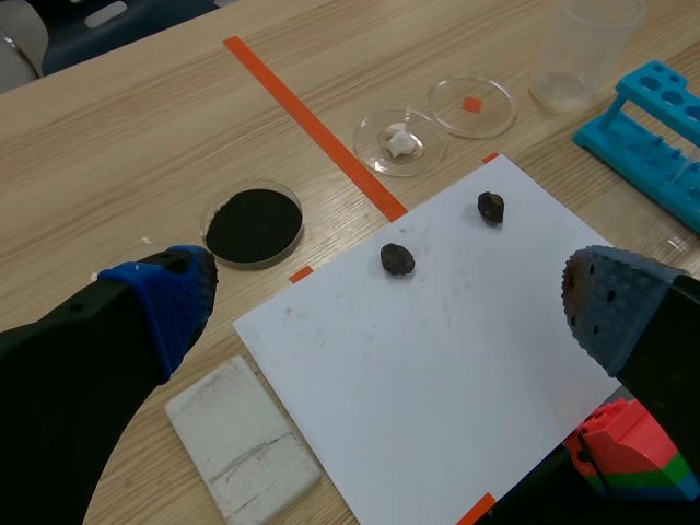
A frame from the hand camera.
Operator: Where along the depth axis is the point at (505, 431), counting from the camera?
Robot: 11.5in
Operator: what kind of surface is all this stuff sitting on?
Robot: it's on a light wood-grain table.
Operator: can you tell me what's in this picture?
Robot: two gripper fingers are over a table with a white sheet holding two small dark lumps, and around it are clear round dishes, a pale slab, a blue rack and some orange tape.
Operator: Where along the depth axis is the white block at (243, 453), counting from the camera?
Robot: 10.8in
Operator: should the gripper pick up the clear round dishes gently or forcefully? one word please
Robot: gently
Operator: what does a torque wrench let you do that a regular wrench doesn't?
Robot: it lets you tighten a bolt to a specific set torque.
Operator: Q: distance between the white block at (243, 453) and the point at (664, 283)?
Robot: 10.3in
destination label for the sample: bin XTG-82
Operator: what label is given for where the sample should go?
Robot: it should go to bin XTG-82.
